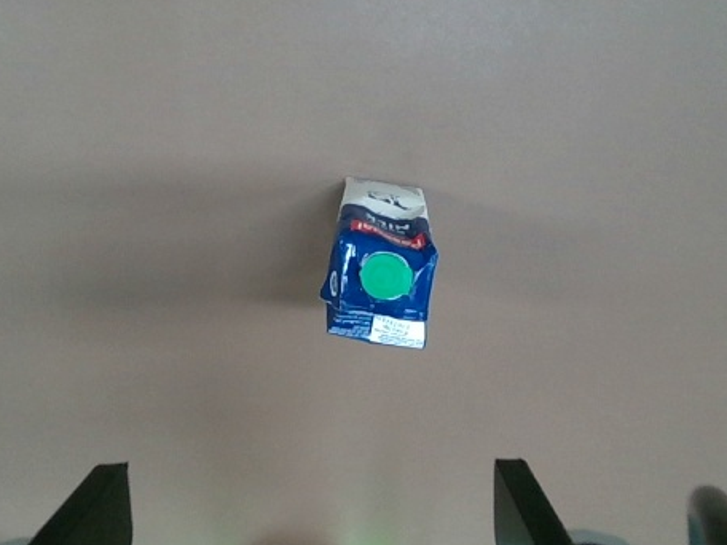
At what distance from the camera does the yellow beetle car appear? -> no yellow beetle car in this image
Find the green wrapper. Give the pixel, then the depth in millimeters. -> no green wrapper in view
Locate the carton and estimate the distance from the camera (millimeters). -> x=383, y=281, 413 mm
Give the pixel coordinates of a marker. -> not in this picture
